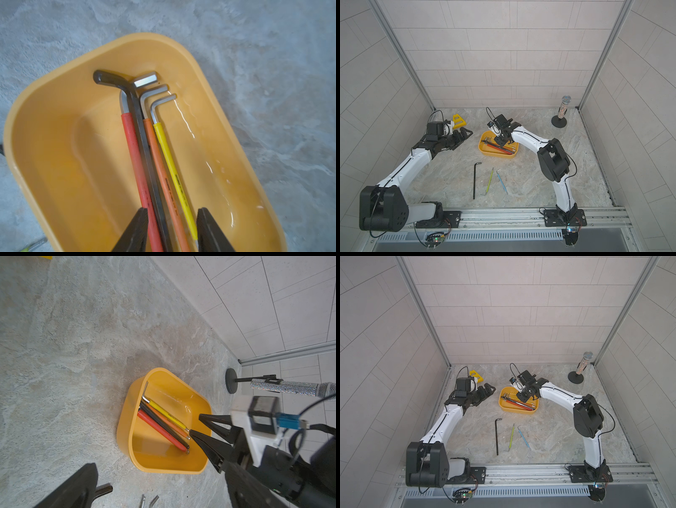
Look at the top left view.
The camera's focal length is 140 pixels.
Q1. Horizontal alignment with the yellow-orange storage box at [42, 87] requires moving which way, left or right?
A1. left

Q2. Would you say the end effector should go up or down, in its camera view, to point directly at the yellow-orange storage box at [42, 87]?
A2. up

Q3. How deep is the yellow-orange storage box at [42, 87] relative to the fingertips, in the gripper's pointing direction? [centimetres] Leave out the unit.
A3. 5.0

